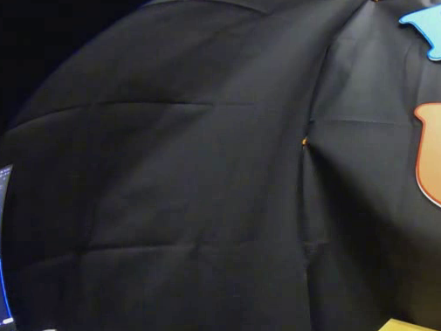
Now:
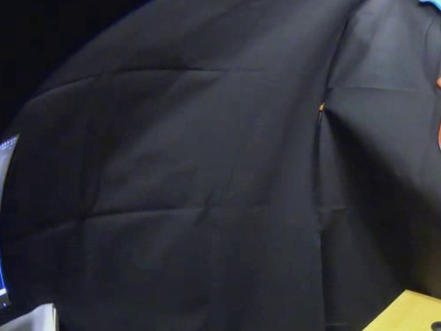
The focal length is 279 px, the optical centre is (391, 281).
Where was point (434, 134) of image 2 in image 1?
[411, 167]
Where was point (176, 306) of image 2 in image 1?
out of view
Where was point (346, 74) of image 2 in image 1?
[327, 107]
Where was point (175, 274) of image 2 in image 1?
[171, 306]
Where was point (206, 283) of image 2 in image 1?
[200, 314]
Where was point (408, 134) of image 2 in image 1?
[387, 168]
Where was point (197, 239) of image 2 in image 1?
[191, 273]
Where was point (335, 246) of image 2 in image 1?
[321, 278]
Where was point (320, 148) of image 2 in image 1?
[304, 183]
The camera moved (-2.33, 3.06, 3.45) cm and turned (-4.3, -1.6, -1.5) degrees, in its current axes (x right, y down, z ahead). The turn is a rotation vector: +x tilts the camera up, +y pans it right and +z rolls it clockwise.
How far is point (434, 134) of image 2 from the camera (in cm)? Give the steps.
In image 1: (411, 167)
Lens distortion: too large to triangulate
Depth: about 52.5 cm
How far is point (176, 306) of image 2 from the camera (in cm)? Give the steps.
In image 1: out of view, so can't triangulate
Depth: about 48.6 cm
